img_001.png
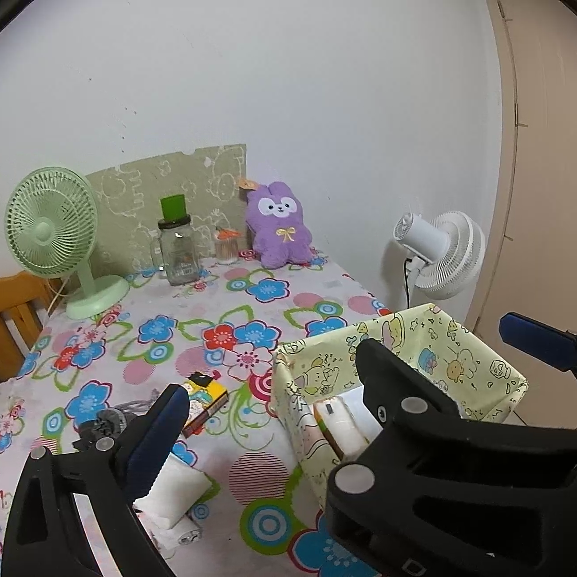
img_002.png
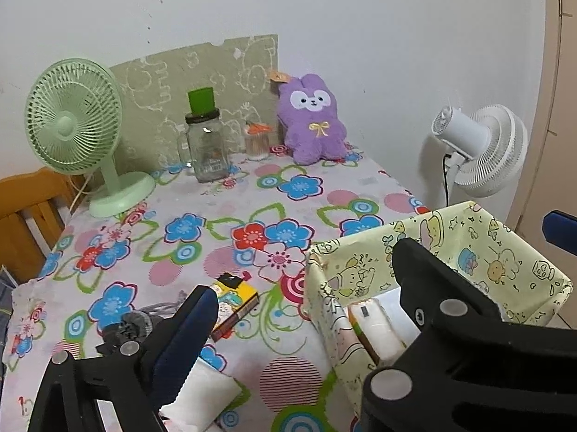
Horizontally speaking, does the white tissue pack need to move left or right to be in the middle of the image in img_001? Right
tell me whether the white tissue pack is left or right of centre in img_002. Left
